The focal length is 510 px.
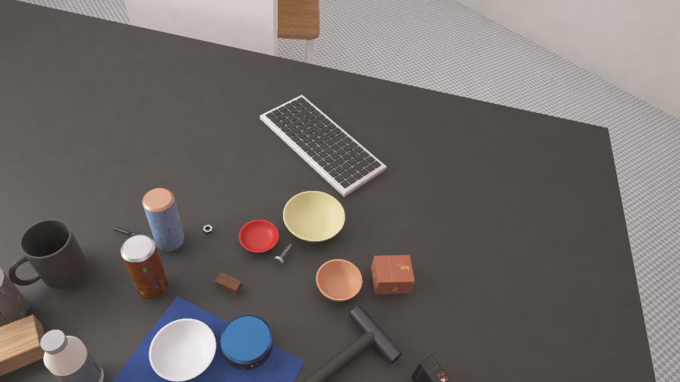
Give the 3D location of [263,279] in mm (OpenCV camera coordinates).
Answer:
(-143, 165, 948)

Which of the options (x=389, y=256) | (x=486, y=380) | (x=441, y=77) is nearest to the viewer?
(x=486, y=380)

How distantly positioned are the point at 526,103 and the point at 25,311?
7.777 ft

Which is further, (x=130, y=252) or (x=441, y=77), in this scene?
(x=441, y=77)

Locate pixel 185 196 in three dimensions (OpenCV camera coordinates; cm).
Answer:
(-32.0, 1.2, 105.0)

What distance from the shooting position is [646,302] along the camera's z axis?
1.911 meters

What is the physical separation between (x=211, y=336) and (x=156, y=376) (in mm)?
103

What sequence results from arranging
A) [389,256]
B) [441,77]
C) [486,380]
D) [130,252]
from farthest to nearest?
[441,77] > [389,256] > [486,380] > [130,252]

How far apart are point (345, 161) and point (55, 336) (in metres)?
0.658

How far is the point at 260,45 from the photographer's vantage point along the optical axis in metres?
1.841

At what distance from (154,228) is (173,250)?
7.5 centimetres

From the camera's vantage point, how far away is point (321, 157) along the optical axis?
1139 millimetres

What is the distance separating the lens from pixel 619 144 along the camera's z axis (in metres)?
2.460

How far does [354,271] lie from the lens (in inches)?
37.43

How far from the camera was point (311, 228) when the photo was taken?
1026 millimetres

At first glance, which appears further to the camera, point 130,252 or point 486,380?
point 486,380

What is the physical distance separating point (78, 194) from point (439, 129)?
2.700 feet

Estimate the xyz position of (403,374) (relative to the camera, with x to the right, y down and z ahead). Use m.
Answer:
(0.108, 0.312, 0.862)

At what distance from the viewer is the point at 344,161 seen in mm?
1135

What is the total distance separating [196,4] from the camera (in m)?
1.768

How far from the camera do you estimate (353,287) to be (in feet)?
3.100

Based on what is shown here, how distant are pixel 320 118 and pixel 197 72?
0.356 m
